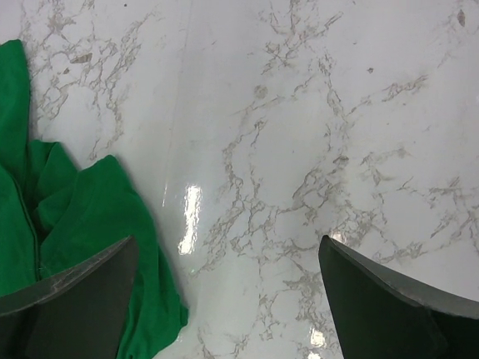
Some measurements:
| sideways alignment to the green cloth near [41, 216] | left: 0.179 m |
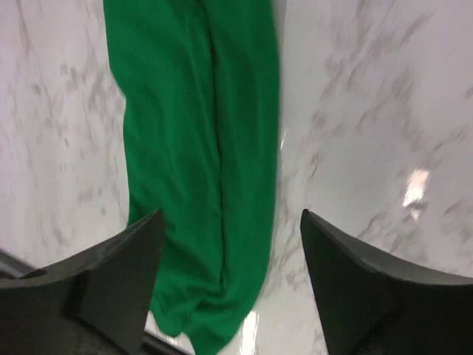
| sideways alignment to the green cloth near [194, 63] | left: 0.034 m |
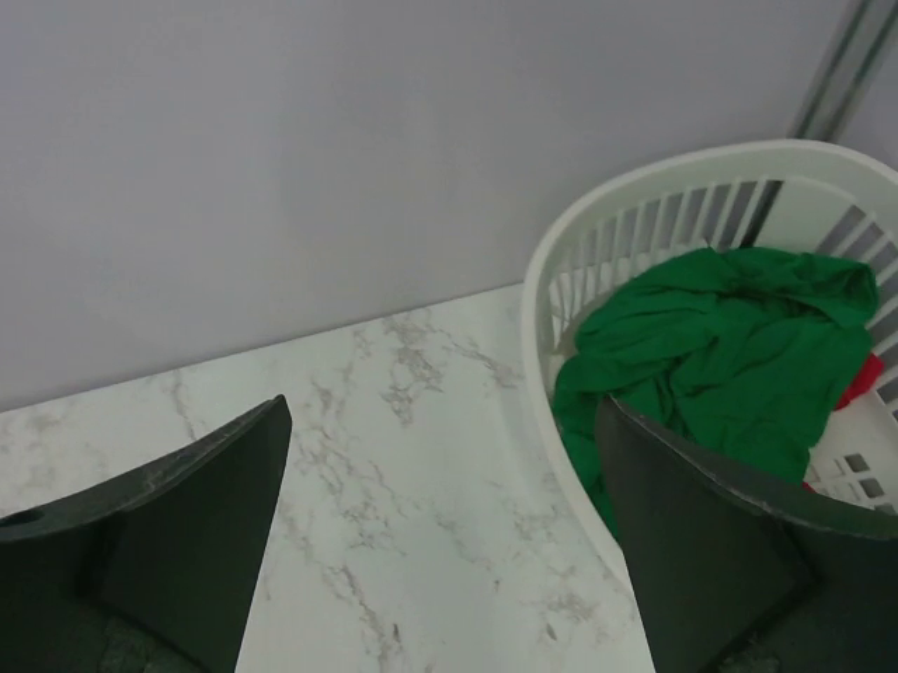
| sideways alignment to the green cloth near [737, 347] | right: 0.251 m |
